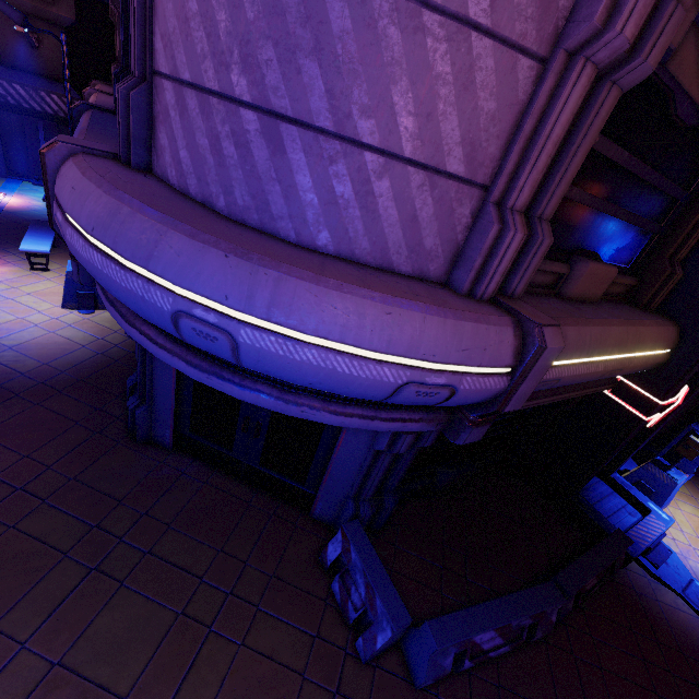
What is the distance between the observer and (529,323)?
137 inches

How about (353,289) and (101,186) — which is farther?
(101,186)

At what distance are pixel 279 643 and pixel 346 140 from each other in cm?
597

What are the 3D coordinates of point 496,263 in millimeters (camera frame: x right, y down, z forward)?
(1487, -868, 3537)

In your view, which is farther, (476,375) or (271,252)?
(476,375)

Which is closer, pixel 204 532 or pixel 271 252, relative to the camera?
pixel 271 252

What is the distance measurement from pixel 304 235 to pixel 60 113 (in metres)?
19.6

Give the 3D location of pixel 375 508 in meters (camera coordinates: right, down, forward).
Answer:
(0.43, 2.65, 5.83)

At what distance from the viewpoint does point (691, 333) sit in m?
6.20

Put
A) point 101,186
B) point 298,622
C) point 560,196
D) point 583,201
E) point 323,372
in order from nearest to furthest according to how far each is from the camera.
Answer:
1. point 323,372
2. point 101,186
3. point 560,196
4. point 583,201
5. point 298,622

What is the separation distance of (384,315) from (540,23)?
2.56 m

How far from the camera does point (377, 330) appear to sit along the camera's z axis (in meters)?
2.96

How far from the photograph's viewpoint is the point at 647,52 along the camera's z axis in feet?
9.48

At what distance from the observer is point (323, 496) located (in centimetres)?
589

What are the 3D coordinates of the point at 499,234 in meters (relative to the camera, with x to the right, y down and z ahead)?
(1.48, -1.14, 3.45)

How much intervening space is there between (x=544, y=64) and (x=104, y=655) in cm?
748

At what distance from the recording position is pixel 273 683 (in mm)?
4262

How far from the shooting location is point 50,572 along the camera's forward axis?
452 centimetres

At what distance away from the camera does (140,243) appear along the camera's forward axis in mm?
3033

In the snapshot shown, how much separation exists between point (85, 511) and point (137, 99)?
5582 mm

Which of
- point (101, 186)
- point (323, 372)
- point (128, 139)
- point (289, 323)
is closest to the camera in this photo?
point (289, 323)

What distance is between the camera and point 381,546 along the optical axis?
6.14 metres

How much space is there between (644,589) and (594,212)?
24.6 ft
